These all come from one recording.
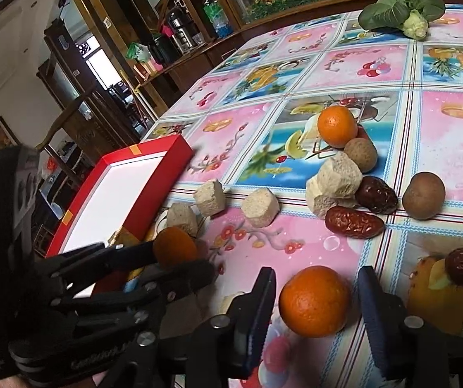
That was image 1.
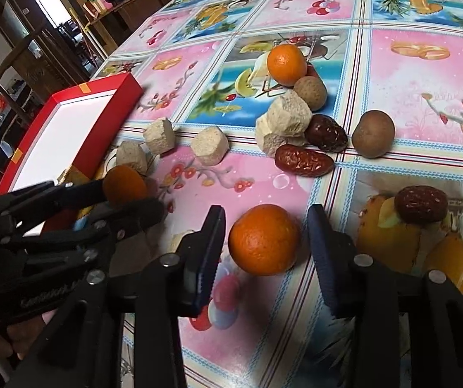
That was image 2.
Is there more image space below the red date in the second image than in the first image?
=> yes
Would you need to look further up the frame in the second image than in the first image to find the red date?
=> yes
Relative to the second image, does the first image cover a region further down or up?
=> up
